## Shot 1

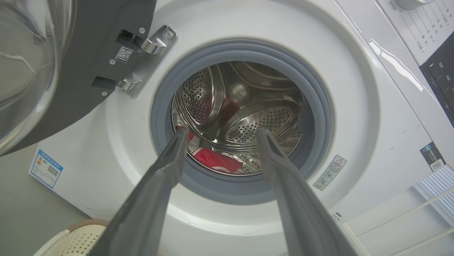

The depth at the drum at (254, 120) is 749mm.
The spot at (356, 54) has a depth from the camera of 253mm.
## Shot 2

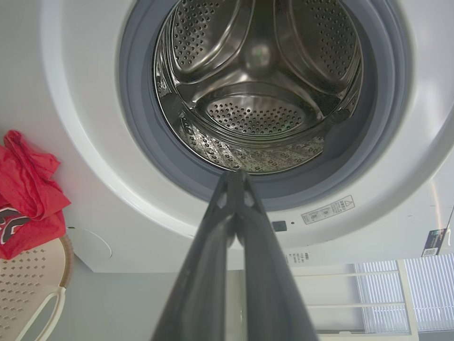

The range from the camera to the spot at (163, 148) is 361mm.
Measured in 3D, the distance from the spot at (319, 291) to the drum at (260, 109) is 1771mm.
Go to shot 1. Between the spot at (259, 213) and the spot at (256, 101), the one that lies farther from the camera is the spot at (256, 101).
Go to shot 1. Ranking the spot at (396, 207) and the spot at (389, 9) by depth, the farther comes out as the spot at (396, 207).
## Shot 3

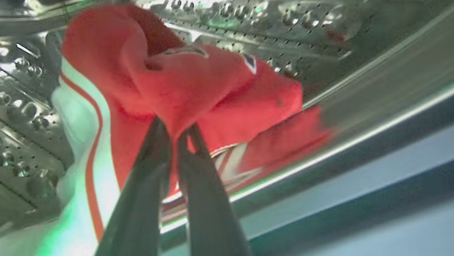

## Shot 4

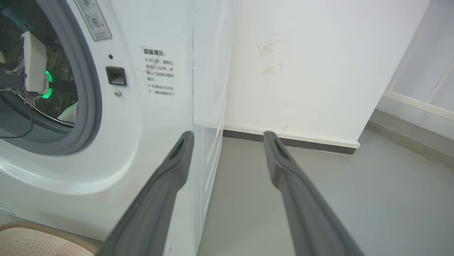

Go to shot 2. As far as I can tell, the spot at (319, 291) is 1871mm from the camera.
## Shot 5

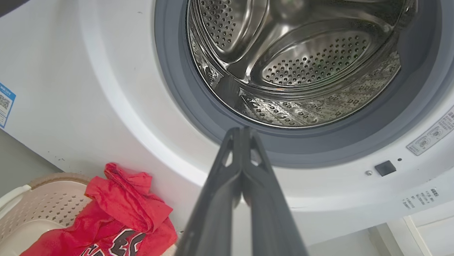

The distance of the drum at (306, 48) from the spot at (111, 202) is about 570mm.
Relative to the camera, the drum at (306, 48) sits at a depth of 644mm.
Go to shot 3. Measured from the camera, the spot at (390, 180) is 134mm away.
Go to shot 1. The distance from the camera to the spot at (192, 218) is 432mm.
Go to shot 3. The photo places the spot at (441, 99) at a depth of 123mm.
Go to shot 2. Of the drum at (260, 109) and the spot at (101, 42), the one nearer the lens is the spot at (101, 42).
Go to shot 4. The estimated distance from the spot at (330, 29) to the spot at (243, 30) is 335mm.
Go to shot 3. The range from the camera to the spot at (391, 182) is 134mm.
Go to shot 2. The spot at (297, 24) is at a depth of 535mm.
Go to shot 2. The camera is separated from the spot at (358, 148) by 297mm.
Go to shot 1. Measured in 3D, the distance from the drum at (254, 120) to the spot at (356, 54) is 509mm.
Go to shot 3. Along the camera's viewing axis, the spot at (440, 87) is 123mm out.
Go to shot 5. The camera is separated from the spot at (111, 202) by 396mm.
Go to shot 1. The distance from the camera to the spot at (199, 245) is 457mm.
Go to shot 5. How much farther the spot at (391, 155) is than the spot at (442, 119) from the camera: 47mm.
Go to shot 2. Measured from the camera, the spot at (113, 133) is 347mm away.
